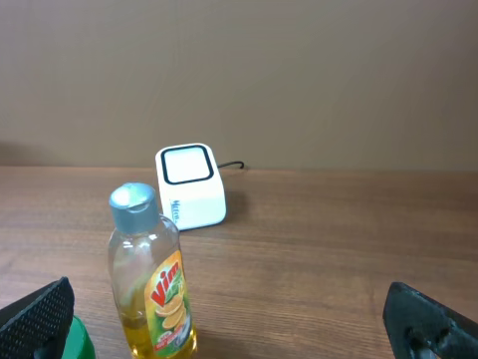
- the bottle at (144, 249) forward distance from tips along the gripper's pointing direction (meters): 0.11
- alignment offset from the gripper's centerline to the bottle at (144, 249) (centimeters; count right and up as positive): (-6, -7)
